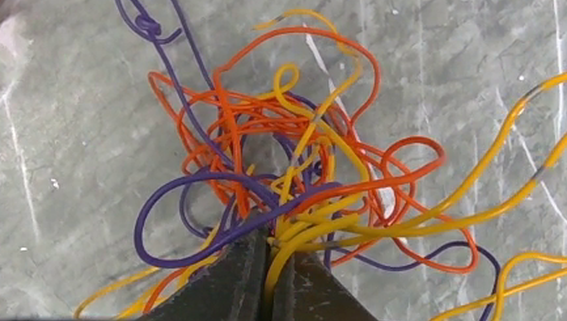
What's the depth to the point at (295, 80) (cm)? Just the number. 25.3
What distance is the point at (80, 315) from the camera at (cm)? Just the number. 24.1
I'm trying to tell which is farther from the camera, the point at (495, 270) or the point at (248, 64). point at (495, 270)
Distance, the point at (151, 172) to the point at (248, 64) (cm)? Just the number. 6.3
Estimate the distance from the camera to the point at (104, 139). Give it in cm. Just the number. 23.8
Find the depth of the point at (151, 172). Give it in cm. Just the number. 24.3
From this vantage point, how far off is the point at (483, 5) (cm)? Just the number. 27.3
